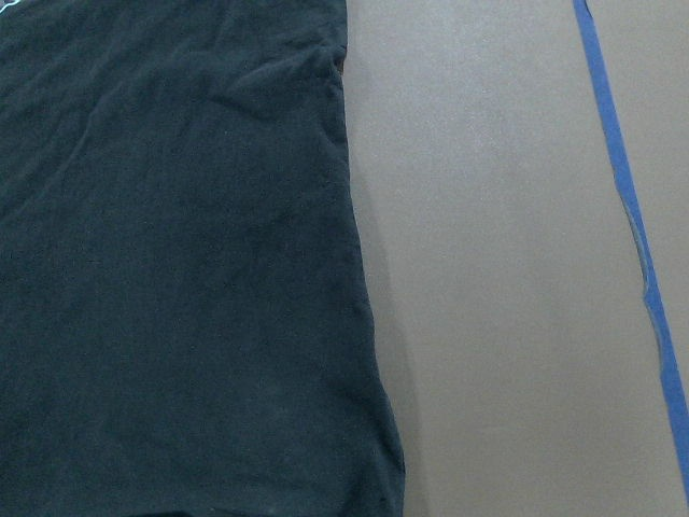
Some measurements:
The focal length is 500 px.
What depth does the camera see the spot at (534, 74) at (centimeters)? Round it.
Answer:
31 centimeters
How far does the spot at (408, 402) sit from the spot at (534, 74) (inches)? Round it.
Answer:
8 inches
